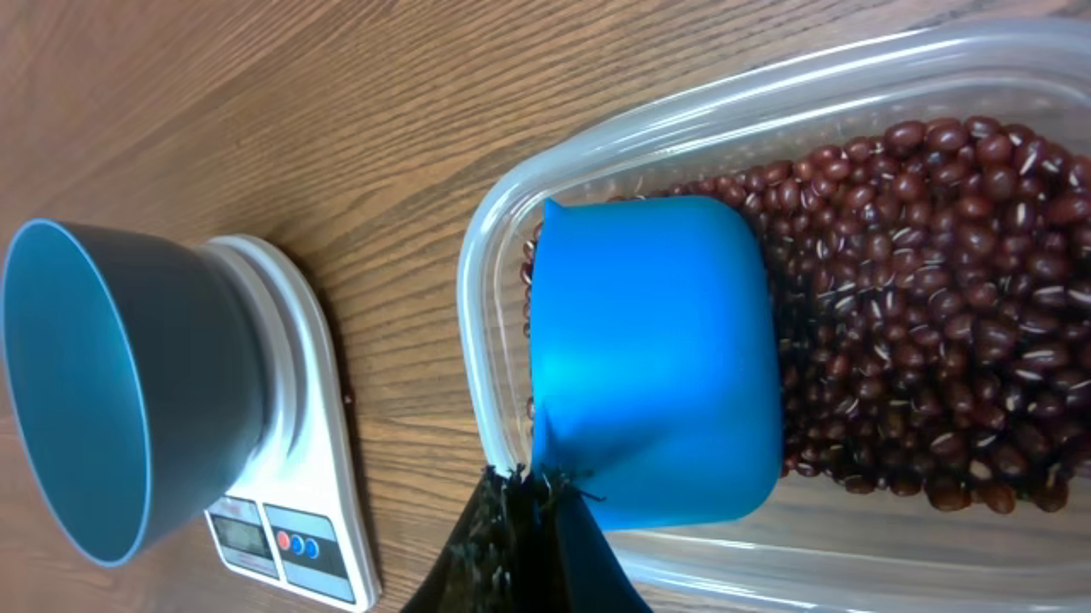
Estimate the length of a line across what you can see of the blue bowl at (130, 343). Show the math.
Actual size ~ 13.7 cm
Opposite edges: (102, 228), (169, 531)
Apparent size = sqrt((169 - 102)**2 + (531 - 228)**2) = 310 px
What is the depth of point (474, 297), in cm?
16.1
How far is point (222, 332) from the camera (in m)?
0.254
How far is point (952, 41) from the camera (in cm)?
9.6
